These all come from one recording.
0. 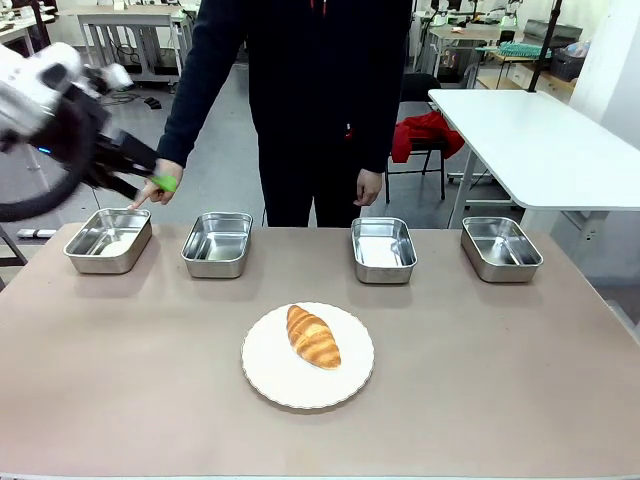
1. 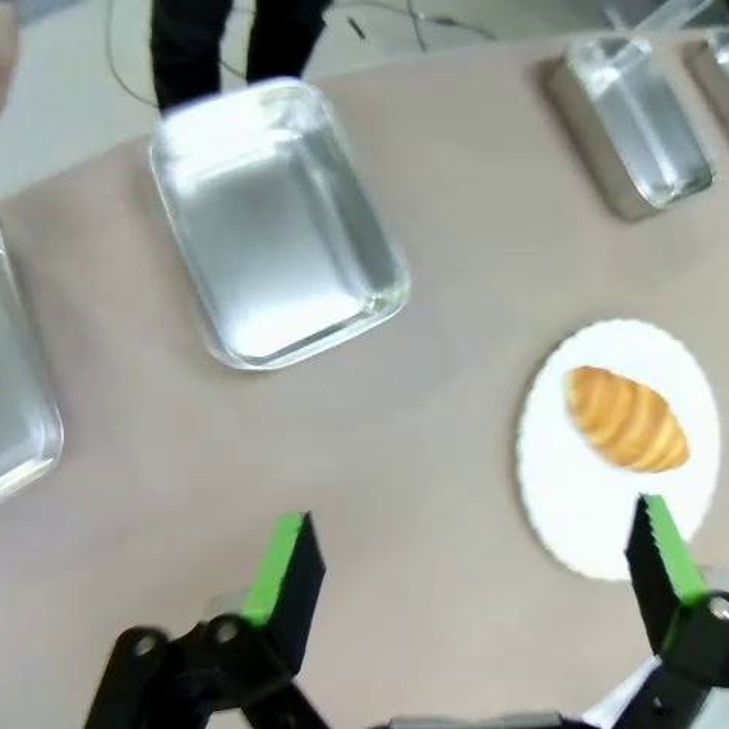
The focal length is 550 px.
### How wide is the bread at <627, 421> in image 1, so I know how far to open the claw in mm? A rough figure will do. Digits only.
69

